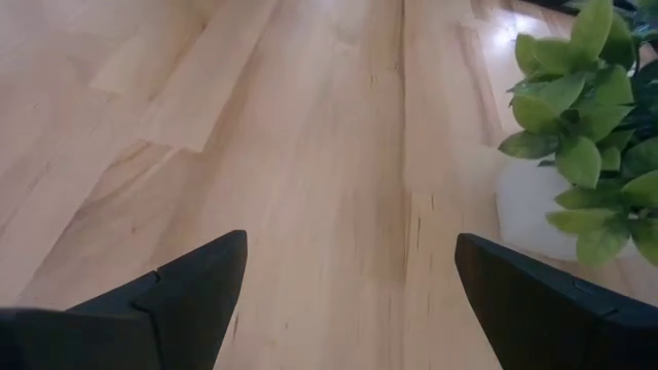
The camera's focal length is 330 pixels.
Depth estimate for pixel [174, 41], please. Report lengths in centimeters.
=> Somewhere near 27.2 cm.
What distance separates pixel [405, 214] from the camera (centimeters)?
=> Looks like 22.3 cm.
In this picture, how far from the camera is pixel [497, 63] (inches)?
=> It's 14.3 in away.
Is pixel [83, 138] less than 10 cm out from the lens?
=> no
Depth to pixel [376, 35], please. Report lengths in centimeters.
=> Looks like 34.4 cm.
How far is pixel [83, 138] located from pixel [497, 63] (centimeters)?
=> The distance is about 38.8 cm.
